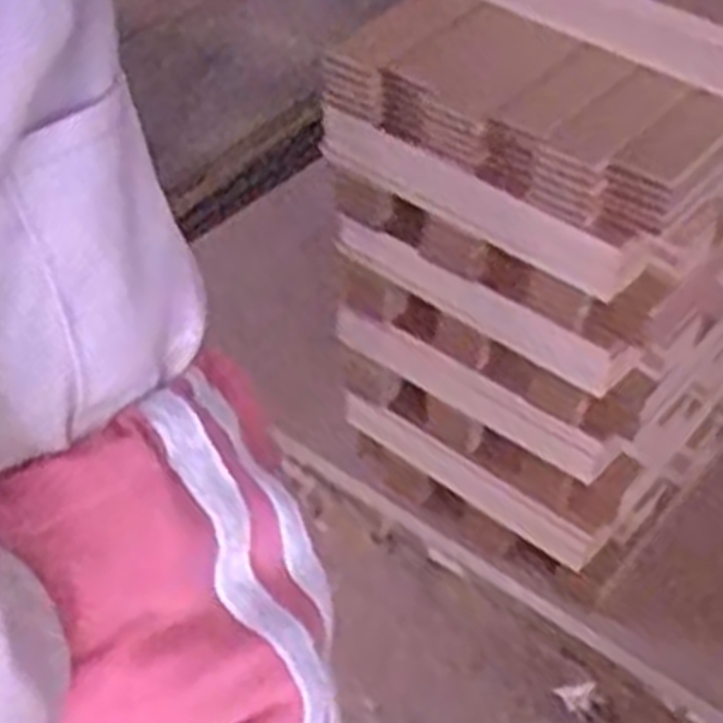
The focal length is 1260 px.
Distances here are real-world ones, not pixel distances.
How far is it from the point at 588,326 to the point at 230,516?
300 mm

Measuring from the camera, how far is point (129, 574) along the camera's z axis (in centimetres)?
24.6

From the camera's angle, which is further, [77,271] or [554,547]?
[554,547]

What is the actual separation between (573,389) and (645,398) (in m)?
0.03

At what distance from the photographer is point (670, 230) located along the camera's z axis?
0.49 m

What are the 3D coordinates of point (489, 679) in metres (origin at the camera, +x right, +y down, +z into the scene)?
(0.075, 0.187, 0.745)

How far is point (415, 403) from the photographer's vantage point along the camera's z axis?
0.65m

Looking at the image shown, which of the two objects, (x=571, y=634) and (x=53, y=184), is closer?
(x=53, y=184)

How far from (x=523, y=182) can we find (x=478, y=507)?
216 mm

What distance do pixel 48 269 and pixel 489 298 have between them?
362 millimetres

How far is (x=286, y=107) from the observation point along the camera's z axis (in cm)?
57.6

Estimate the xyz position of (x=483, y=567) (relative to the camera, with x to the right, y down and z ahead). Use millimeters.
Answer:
(66, 112, 684)

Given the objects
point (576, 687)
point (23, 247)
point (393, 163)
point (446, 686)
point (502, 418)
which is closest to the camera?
point (23, 247)

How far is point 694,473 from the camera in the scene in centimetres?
68.2

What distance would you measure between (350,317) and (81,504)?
1.357ft

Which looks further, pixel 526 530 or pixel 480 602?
pixel 480 602

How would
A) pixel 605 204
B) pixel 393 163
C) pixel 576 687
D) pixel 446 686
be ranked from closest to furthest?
pixel 605 204, pixel 393 163, pixel 576 687, pixel 446 686

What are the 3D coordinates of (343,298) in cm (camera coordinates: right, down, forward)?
(-0.9, -3.2, 64.0)

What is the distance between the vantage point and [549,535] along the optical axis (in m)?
0.63

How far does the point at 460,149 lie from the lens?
0.52m

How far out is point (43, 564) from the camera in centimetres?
23.8

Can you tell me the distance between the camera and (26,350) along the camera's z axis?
0.22 metres

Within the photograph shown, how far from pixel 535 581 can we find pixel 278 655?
41.0cm
